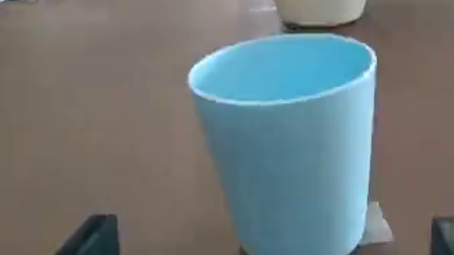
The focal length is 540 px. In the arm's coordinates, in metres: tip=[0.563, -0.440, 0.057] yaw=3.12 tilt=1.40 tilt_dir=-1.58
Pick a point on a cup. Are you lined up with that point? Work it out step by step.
Cup: at (282, 145)
Going straight down, the gripper lands: below the picture
Gap right in the picture ≈ -0.001 m
Gap up in the picture ≈ 0.044 m
Picture right, in the arm's axes = (cos(yaw), sin(yaw)) = (cos(3.12), sin(3.12)) = (-1.000, 0.022)
Picture up, in the arm's axes = (-sin(yaw), cos(yaw)) = (-0.022, -1.000)
Move = gap right · picture right + gap up · picture up = -0.001 · (-1.000, 0.022) + 0.044 · (-0.022, -1.000) = (0.000, -0.044) m
New position = tip + move = (0.563, -0.440) + (0.000, -0.044) = (0.563, -0.484) m
Length of the move = √(0.000² + (-0.044)²) = 0.044 m
Lined up (within 0.02 m)? 0.044 ≥ 0.02, so no
